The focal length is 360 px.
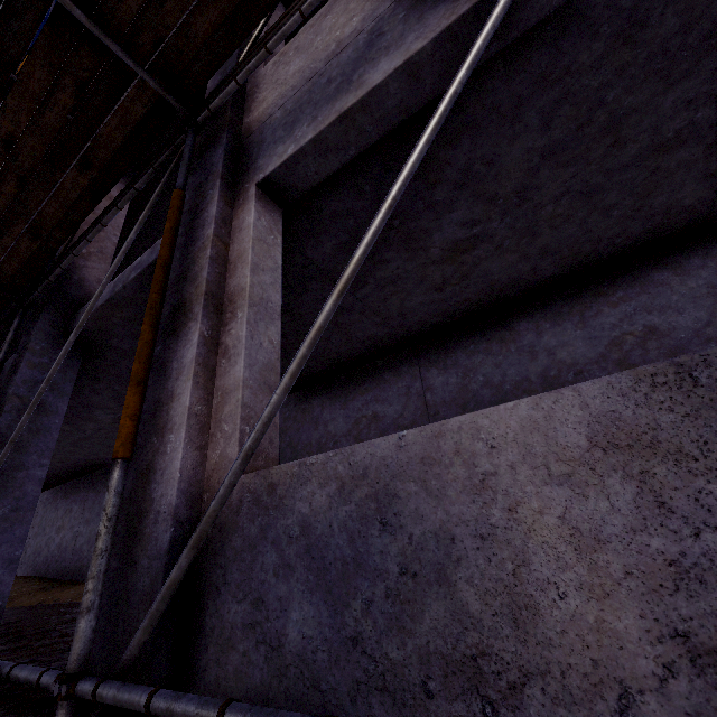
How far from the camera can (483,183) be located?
11.5ft

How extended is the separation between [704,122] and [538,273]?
201 centimetres

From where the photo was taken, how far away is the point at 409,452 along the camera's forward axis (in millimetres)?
1274

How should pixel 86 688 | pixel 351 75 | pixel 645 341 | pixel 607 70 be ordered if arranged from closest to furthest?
pixel 86 688
pixel 351 75
pixel 607 70
pixel 645 341

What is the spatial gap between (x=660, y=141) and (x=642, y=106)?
19.9 inches

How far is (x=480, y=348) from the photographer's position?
5547mm

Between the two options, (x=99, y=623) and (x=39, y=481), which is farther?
(x=39, y=481)

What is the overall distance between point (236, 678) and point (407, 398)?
4.83 metres

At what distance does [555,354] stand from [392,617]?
4.65m

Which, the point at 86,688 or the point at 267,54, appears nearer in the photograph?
the point at 86,688

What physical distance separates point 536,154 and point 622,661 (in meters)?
3.72

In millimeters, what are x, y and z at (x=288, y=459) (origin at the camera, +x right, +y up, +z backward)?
(-1377, -1994, -7051)

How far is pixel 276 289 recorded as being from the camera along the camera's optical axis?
2561 mm

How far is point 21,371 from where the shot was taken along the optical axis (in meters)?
4.62

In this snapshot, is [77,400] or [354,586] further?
[77,400]

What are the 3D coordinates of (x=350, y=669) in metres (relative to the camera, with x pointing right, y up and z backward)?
(-0.03, -0.98, -1.14)

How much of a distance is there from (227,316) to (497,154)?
2805 millimetres

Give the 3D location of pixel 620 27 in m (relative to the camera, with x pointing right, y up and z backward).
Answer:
(1.83, 2.32, -2.51)

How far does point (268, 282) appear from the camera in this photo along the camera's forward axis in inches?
98.9

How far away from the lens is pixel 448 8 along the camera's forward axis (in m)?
2.09

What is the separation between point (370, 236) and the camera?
1.37 metres

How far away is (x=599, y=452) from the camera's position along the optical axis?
0.96 meters

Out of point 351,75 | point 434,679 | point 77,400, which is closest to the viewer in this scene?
point 434,679
